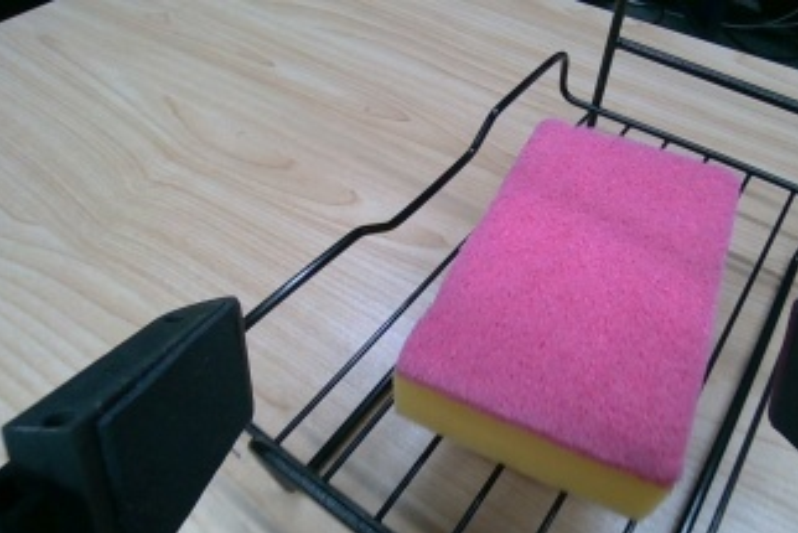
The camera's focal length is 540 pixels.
Q1. What's the grasp width for the sponge at (x=551, y=365), in cm? Digits only.
A1. 6.7

Q2. What distance is the sponge at (x=551, y=365) from the camera at, in cm? Digits only.
A2. 12.8

Q3. How far is the rack at (x=286, y=459) located from the sponge at (x=551, y=365), in cm? Digits only.
A3. 7.0

Q4. Please tell me the depth of the rack at (x=286, y=459) as seen from the camera. I need it in cm. Digits only.
A4. 13.4

